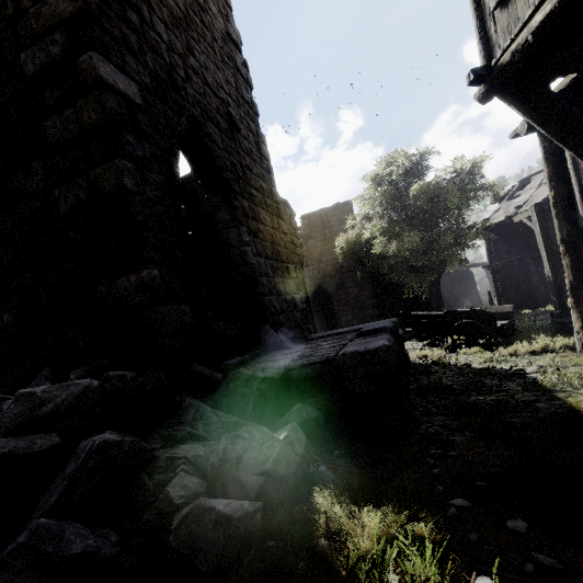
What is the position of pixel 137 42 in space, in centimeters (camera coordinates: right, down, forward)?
(-213, -342, 506)

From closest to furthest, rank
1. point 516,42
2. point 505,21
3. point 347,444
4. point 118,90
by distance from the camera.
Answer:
point 347,444 → point 118,90 → point 516,42 → point 505,21

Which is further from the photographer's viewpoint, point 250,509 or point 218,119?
point 218,119

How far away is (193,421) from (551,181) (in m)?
8.89

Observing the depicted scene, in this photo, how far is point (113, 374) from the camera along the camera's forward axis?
10.2ft

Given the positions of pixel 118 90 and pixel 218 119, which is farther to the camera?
pixel 218 119

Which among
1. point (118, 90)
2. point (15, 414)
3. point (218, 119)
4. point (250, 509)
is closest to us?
point (250, 509)

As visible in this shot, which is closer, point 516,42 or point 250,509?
point 250,509

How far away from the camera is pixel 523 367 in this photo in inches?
275

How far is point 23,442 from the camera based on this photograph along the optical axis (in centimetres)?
198

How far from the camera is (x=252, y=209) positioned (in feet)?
25.2

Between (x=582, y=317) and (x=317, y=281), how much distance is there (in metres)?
21.0

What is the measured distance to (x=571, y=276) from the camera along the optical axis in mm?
7838

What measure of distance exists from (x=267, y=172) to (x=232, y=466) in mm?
8494

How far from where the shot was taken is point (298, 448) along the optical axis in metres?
2.58

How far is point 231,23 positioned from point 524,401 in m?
10.8

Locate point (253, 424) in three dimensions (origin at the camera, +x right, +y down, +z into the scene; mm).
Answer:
(-354, 1244, 3195)

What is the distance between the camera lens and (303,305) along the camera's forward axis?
940 centimetres

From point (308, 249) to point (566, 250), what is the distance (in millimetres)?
21256

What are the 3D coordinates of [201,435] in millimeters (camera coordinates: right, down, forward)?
(-774, 1235, 2926)

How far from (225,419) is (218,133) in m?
5.74

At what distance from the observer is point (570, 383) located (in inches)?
200

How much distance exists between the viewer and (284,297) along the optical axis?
27.0 feet
